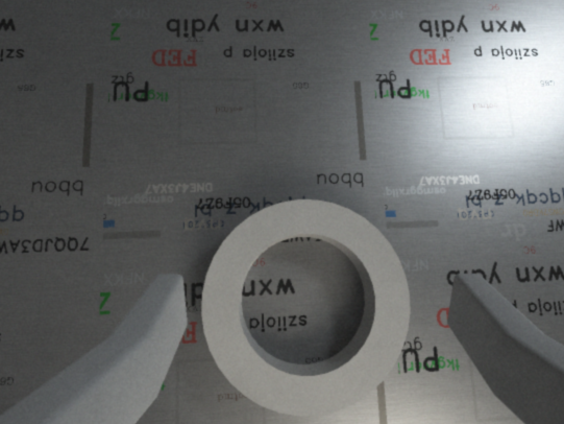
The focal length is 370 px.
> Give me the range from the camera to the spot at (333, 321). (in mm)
Approx. 229 millimeters
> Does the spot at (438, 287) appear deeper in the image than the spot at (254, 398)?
Yes
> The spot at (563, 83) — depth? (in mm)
Approx. 258 millimeters
